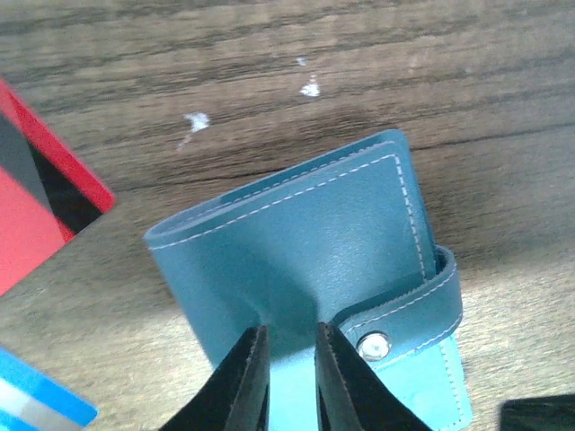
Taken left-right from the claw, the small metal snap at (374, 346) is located 2.3 centimeters to the right.
